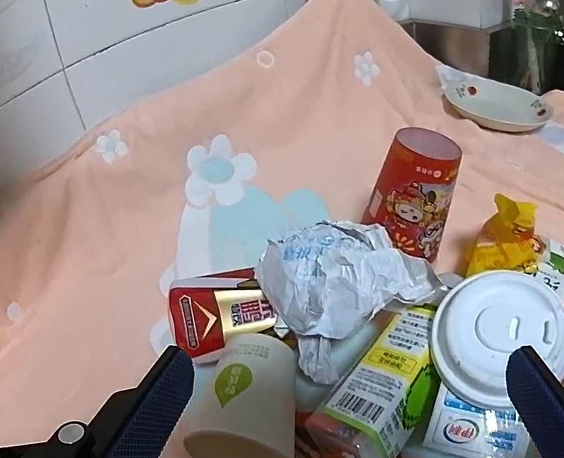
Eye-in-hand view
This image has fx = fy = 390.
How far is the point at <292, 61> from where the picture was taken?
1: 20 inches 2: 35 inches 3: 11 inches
1: 20 inches
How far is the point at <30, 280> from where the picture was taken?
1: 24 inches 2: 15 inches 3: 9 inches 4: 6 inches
2: 15 inches
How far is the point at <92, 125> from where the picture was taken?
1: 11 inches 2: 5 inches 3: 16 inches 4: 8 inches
3: 16 inches
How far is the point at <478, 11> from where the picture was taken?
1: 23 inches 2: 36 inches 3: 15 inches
1: 23 inches
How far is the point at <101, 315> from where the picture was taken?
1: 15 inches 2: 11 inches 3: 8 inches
1: 15 inches
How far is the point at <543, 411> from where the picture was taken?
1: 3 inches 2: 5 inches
1: 3 inches
